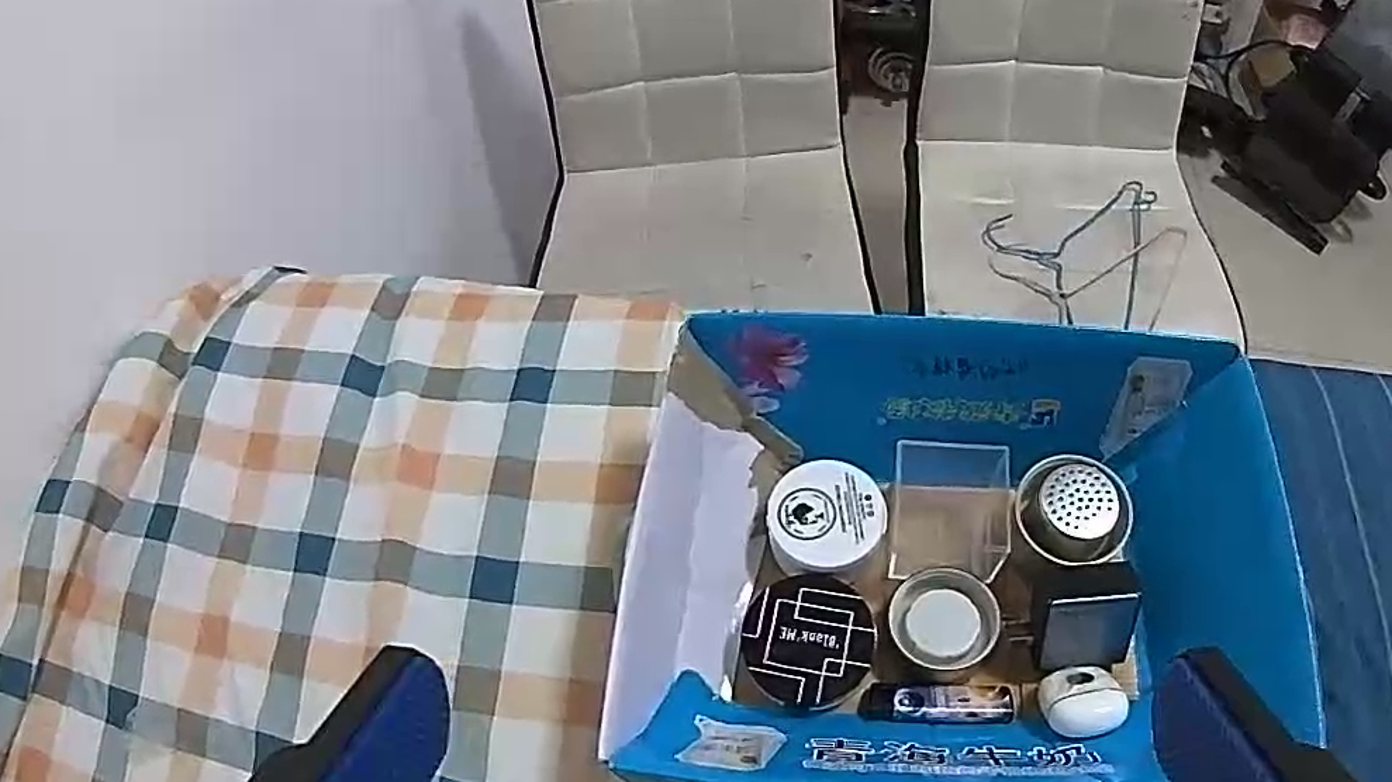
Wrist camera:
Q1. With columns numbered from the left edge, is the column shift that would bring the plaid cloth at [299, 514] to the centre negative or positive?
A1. positive

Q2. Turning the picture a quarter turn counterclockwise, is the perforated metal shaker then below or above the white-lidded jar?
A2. above

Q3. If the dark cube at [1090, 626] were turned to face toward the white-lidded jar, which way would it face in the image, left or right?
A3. left

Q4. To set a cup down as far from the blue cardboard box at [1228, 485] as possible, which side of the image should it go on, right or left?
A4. left

